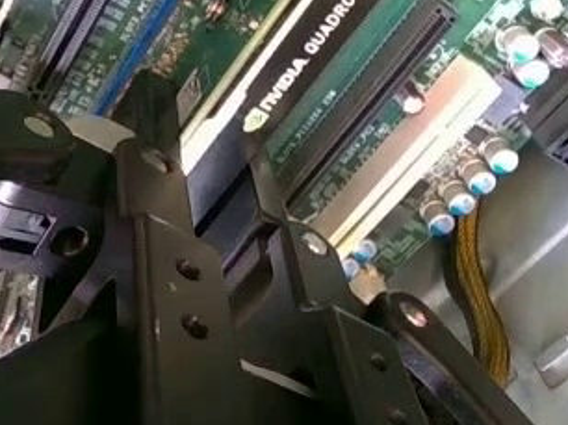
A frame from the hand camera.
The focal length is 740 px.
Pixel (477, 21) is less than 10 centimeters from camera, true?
no
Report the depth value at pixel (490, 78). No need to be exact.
Pixel (490, 78) sits about 20 centimeters away.
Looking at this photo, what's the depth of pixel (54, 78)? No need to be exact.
About 20 centimeters.
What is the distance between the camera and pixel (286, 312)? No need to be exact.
Depth: 12 centimeters.
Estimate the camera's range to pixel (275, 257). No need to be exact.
I'd say 13 centimeters.
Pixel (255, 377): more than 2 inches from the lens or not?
yes
